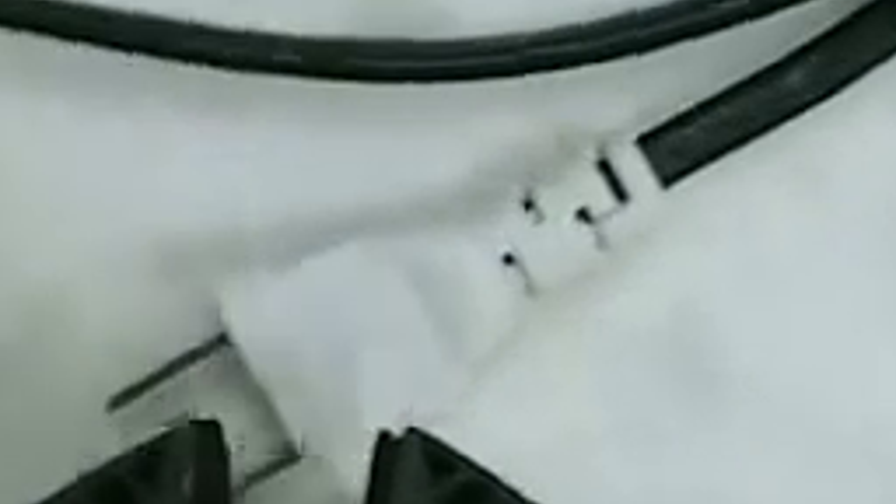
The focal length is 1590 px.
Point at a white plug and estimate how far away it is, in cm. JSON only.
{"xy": [365, 337], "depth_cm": 15.1}
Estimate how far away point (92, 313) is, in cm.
15.6
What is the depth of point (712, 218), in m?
0.14
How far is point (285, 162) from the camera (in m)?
0.15
